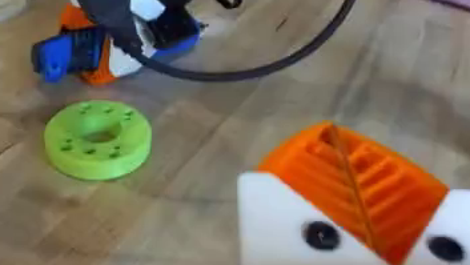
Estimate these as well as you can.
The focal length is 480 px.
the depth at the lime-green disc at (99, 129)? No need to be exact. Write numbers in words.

forty-three centimetres

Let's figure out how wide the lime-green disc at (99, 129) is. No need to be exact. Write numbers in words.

nine centimetres

